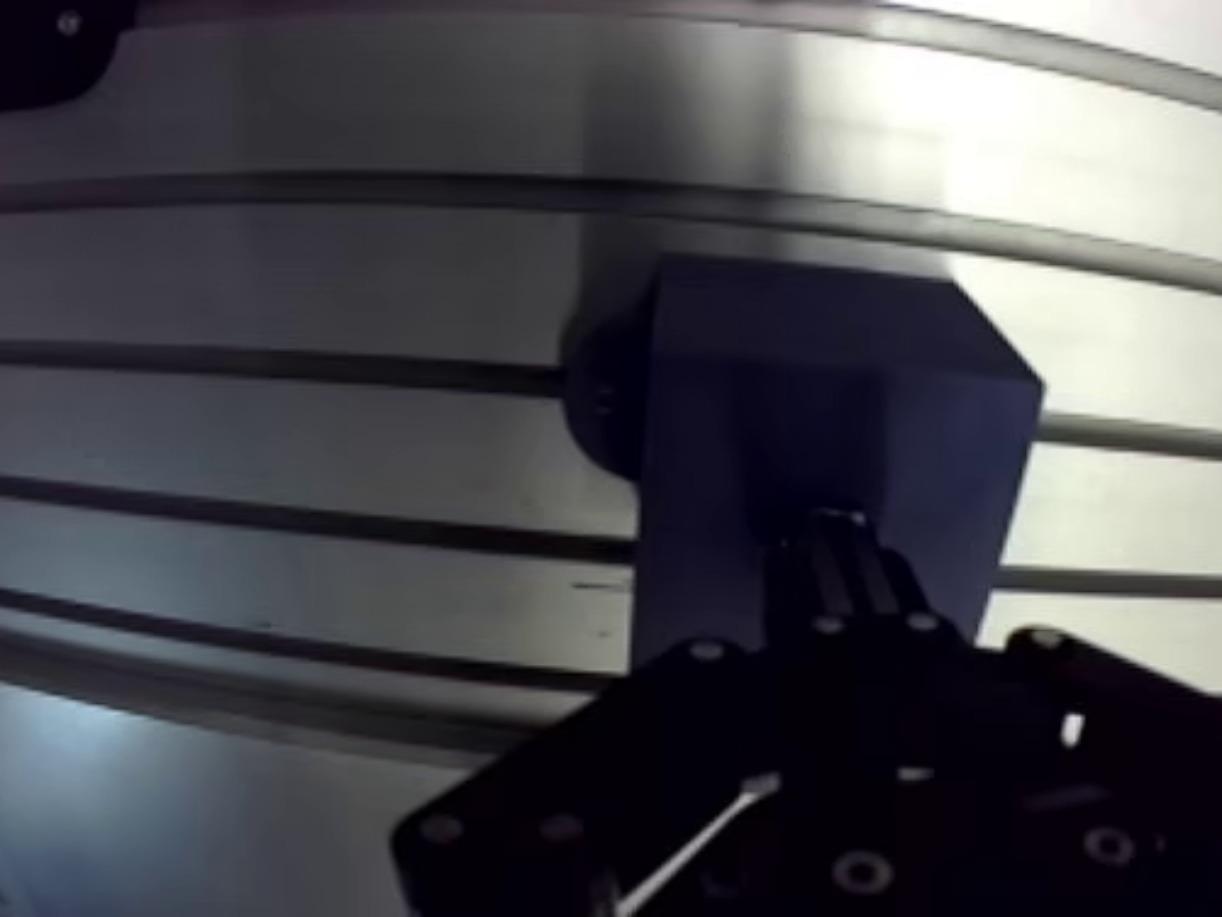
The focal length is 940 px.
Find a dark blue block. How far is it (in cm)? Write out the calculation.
Pixel: (845, 396)
Endpoints: (644, 457), (1019, 484)
Apparent size = sqrt((1019 - 644)**2 + (484 - 457)**2) = 376 px
Actual size ~ 7.3 cm
Depth = focal length * actual size / apparent size = 940 * 7.3 / 376 = 18.2 cm
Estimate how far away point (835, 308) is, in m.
0.193
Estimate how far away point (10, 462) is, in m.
0.260
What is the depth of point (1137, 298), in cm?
22.5
